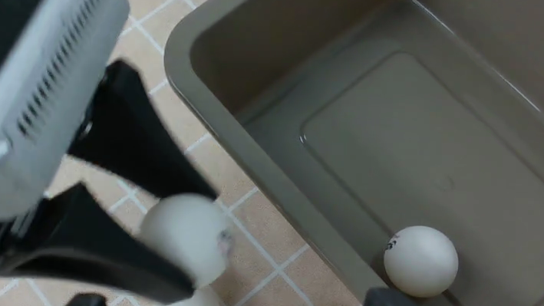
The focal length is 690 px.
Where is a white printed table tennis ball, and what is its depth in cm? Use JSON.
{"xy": [420, 255], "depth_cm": 38.5}
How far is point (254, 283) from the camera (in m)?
0.416
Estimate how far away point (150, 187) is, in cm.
30.1
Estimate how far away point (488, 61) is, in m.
0.467
